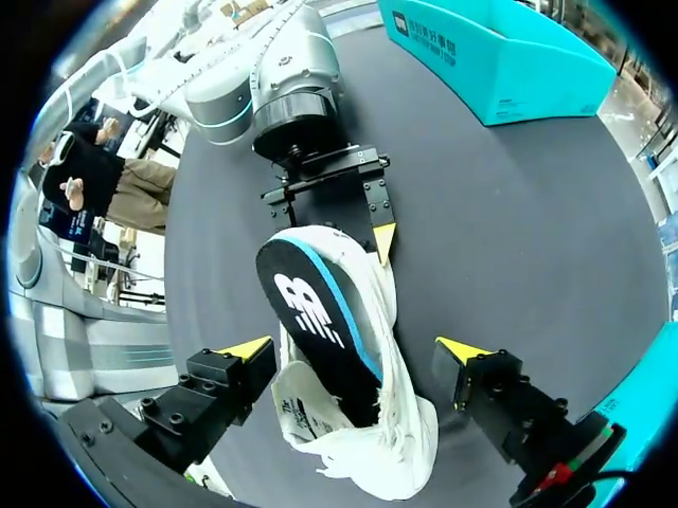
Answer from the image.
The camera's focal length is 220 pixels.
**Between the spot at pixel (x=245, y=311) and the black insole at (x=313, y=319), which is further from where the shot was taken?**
Farther: the spot at pixel (x=245, y=311)

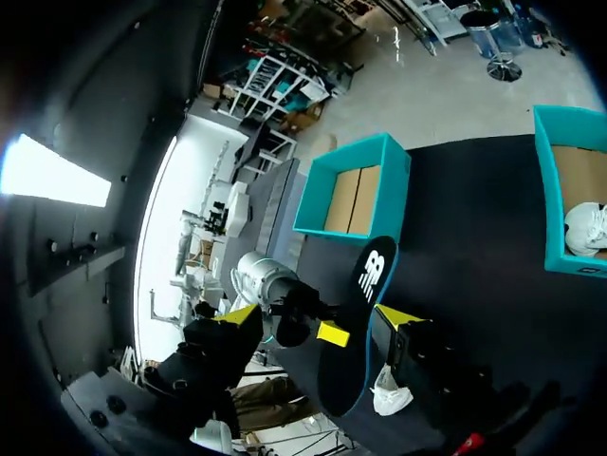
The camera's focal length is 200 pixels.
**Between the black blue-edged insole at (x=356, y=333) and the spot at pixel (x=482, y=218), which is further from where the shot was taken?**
Farther: the spot at pixel (x=482, y=218)

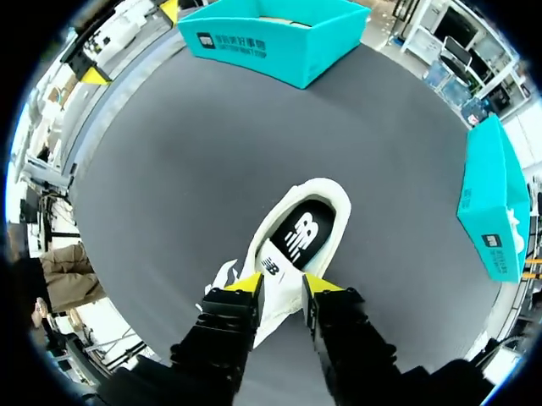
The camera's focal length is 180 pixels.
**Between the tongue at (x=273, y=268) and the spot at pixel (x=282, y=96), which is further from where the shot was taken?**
Farther: the spot at pixel (x=282, y=96)

